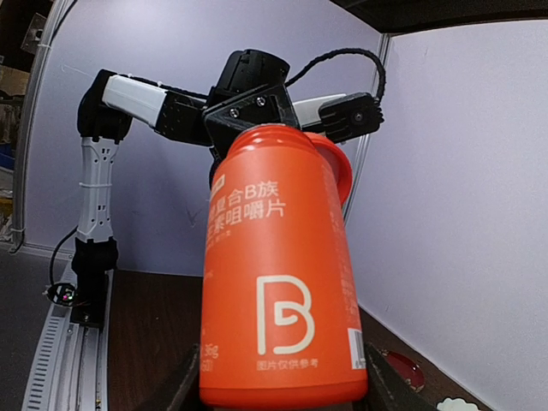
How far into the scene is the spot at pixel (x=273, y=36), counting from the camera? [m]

0.752

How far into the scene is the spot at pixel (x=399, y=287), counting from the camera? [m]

0.775

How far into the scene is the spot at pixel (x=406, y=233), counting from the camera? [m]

0.795

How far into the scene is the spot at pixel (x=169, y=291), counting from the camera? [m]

0.662

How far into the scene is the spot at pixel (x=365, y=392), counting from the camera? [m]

0.066

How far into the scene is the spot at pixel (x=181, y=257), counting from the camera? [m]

0.815

